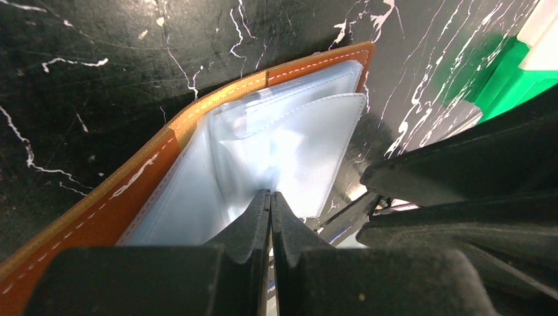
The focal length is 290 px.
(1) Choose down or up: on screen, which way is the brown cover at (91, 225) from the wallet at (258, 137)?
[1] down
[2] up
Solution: [1] down
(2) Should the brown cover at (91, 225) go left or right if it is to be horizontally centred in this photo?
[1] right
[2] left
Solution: [1] right
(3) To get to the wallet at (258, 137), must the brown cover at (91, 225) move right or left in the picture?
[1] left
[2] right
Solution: [2] right
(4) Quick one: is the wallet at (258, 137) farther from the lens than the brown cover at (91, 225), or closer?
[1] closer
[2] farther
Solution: [2] farther
